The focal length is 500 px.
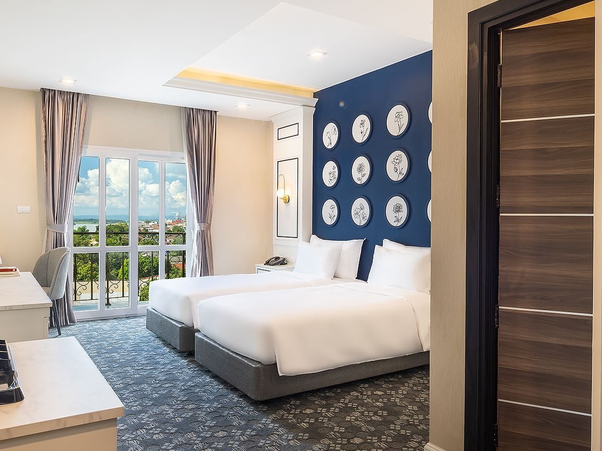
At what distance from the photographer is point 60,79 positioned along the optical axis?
398 centimetres

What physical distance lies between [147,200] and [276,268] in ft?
5.92

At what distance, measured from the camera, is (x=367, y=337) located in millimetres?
3523

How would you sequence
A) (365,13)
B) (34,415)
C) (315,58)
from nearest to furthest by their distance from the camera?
(34,415) < (365,13) < (315,58)

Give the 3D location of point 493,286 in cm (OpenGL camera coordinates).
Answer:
(80, -25, -205)

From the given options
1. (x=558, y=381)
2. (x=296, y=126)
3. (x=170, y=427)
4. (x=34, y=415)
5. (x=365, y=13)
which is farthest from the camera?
(x=296, y=126)

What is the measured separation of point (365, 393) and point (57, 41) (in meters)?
2.82

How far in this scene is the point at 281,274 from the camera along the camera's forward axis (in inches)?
215

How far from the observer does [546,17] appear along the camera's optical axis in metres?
2.16

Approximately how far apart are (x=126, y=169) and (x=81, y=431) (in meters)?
5.44

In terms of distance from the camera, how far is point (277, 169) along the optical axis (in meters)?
6.77

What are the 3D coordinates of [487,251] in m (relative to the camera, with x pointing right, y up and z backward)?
(0.77, -0.11, -2.03)

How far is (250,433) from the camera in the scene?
8.86 feet

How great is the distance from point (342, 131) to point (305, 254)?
1485 millimetres

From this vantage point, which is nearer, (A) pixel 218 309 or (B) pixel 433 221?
(B) pixel 433 221

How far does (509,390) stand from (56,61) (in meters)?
3.33

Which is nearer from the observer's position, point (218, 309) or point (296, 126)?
point (218, 309)

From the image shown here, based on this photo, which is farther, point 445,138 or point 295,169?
point 295,169

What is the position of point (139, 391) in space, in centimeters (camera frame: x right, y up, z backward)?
(-108, -112, -339)

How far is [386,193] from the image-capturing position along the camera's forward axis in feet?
16.7

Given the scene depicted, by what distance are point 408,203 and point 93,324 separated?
11.8 ft

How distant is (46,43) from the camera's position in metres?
2.80

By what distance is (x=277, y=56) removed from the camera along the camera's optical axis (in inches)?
191
